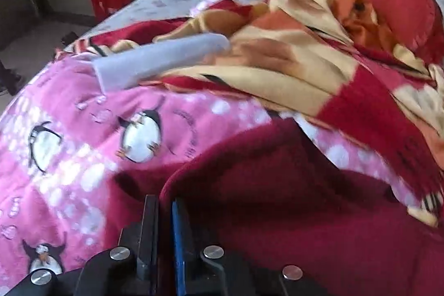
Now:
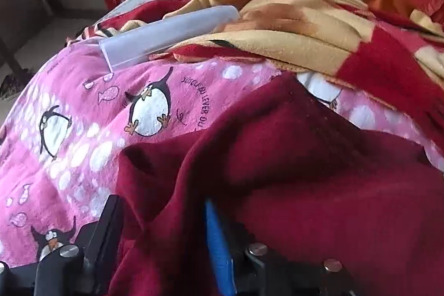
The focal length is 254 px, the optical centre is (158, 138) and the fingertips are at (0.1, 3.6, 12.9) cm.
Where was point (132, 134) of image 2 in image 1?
[123, 159]
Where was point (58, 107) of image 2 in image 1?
[50, 123]
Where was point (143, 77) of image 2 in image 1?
[135, 103]
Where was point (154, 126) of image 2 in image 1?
[145, 153]
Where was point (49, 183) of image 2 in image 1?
[38, 198]
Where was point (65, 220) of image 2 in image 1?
[55, 235]
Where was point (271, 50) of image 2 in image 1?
[257, 89]
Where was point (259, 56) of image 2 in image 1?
[246, 93]
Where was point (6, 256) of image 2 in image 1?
out of view
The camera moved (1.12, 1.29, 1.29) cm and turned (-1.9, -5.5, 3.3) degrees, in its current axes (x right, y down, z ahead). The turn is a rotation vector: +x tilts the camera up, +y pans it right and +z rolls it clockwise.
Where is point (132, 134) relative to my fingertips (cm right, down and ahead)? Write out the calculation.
In image 1: (123, 159)
Lens distortion: small
Without the rotation = (123, 159) rotated by (1.9, 5.5, -3.3) degrees = (149, 152)
Parallax in y = 152 − 134 = 18 px
Pixels from centre = 152 − 138 = 14 px
Depth = (focal length × move down − pixels from centre × move ahead) ÷ parallax = (254 × 1.29 − 14 × 1.29) ÷ 18 = (327.66 − 18.06) ÷ 18 = 309.6 ÷ 18 = 17.2 cm
Right of the camera = (x − centre x) × depth ÷ focal length = (132 − 158) × 17.2 ÷ 254 = -1.8 cm
Down from the camera = (y − centre y) × depth ÷ focal length = (134 − 138) × 17.2 ÷ 254 = -0.3 cm
Offset = (right, down, depth) − fingertips = (-1.8, -0.3, 17.2) − (0.1, 3.6, 12.9) = (-1.9, -3.9, 4.3) cm
Would the fingertips close on that exact spot? no
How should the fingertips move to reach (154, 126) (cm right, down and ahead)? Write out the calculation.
In image 1: (145, 153)
Lens distortion: small
Without the rotation = (145, 153) rotated by (1.9, 5.5, -3.3) degrees = (170, 145)
Parallax in y = 145 − 126 = 19 px
Pixels from centre = 145 − 138 = 7 px
Depth = (focal length × move down − pixels from centre × move ahead) ÷ parallax = (254 × 1.29 − 7 × 1.29) ÷ 19 = (327.66 − 9.03) ÷ 19 = 318.63 ÷ 19 = 16.8 cm
Right of the camera = (x − centre x) × depth ÷ focal length = (154 − 158) × 16.8 ÷ 254 = -0.3 cm
Down from the camera = (y − centre y) × depth ÷ focal length = (126 − 138) × 16.8 ÷ 254 = -0.8 cm
Offset = (right, down, depth) − fingertips = (-0.3, -0.8, 16.8) − (0.1, 3.6, 12.9) = (-0.4, -4.4, 3.9) cm
Would the fingertips close on that exact spot? no
